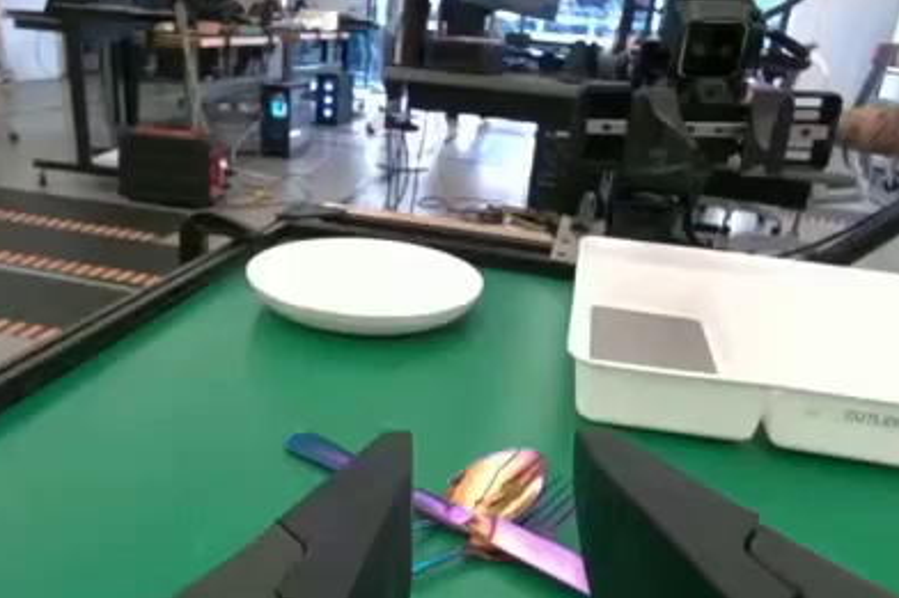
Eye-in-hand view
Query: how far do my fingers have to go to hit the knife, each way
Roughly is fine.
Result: right by 26 mm / down by 154 mm / forward by 204 mm
